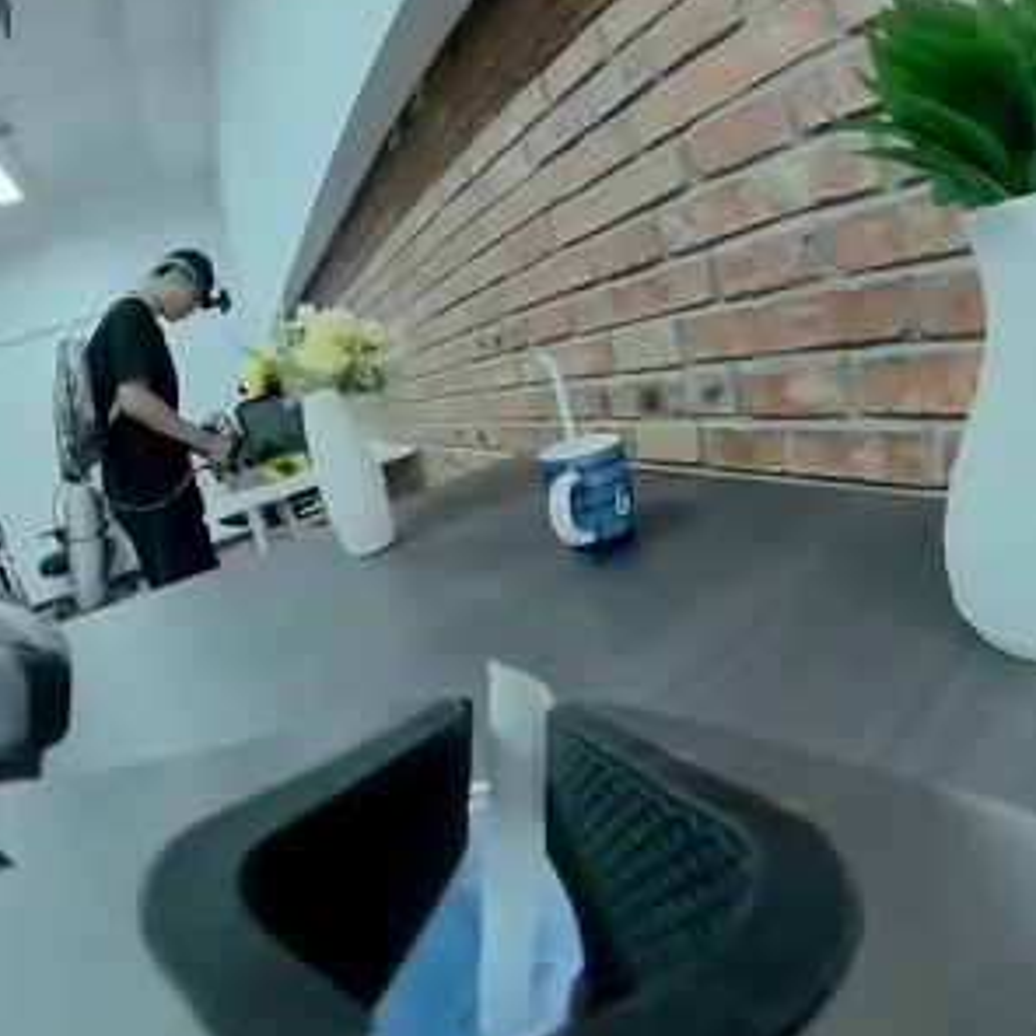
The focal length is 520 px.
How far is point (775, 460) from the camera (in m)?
0.495
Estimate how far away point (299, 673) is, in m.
0.382
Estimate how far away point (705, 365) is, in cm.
54.1
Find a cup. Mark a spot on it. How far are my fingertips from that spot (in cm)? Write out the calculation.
Where the fingertips would meet: at (467, 696), depth ≈ 10.7 cm
Cup: at (589, 491), depth ≈ 43.2 cm
Forward = object depth - fingertip depth = 43.2 - 10.7 = 32.5 cm
Right of the fingertips ≈ 8.1 cm
Down from the fingertips ≈ -1.7 cm
Distance = sqrt(forward^2 + right^2 + down^2) = sqrt(32.5^2 + 8.1^2 + (-1.7)^2) = 33.5 cm
